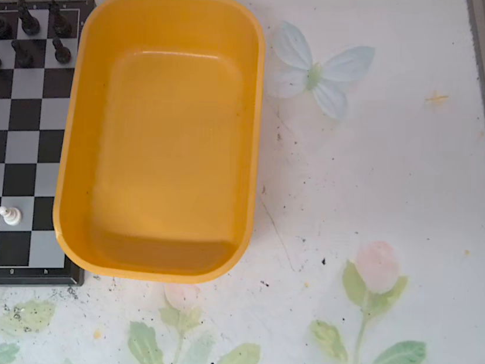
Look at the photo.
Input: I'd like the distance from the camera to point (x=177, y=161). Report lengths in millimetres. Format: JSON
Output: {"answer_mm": 395}
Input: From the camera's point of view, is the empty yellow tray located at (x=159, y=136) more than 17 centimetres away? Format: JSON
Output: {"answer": true}
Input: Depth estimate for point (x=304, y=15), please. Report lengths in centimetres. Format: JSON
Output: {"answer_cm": 46.9}
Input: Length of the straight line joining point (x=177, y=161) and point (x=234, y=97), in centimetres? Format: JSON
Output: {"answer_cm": 8.8}
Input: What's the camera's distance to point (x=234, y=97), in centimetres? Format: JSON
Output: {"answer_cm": 42.3}
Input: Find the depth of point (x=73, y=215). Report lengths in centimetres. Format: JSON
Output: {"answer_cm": 32.8}
